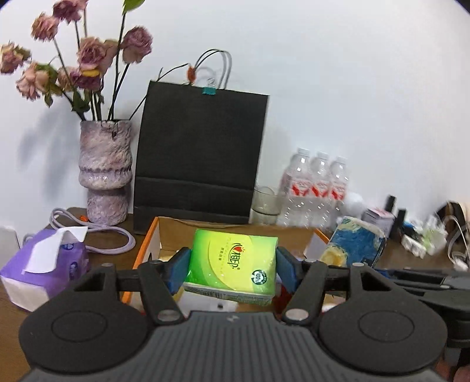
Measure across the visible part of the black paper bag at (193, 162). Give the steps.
Real span: about 25.3 cm
Opposite edges: (137, 155), (257, 171)
Span in the image = sqrt((257 - 137)^2 + (171 - 155)^2) = 121 px
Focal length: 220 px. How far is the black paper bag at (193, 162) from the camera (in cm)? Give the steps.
Depth = focal length * real span / span in the image = 220 * 25.3 / 121 = 46.0 cm
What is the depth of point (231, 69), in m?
0.487
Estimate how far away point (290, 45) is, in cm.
47.9
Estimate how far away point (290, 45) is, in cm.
47.9
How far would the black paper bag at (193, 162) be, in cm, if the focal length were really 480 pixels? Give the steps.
Depth = focal length * real span / span in the image = 480 * 25.3 / 121 = 100.4 cm
